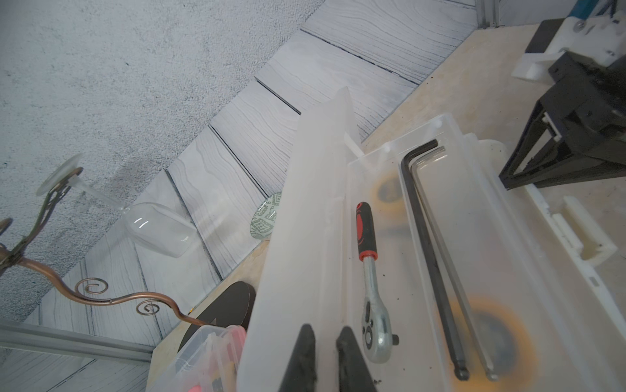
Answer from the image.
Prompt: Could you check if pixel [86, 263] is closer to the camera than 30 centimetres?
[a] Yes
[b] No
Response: b

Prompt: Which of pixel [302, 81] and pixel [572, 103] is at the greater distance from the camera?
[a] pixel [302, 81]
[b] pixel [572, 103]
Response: a

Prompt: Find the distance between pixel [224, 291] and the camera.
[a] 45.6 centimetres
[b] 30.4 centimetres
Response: a

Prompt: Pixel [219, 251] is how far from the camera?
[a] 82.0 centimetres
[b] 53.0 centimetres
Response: b

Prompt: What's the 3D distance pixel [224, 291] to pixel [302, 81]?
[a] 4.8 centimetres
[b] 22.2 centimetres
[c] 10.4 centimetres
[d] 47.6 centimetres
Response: d

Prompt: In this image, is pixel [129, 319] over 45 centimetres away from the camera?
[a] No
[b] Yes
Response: b

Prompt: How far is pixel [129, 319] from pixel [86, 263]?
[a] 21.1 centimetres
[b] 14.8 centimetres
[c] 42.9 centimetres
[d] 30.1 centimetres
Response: a

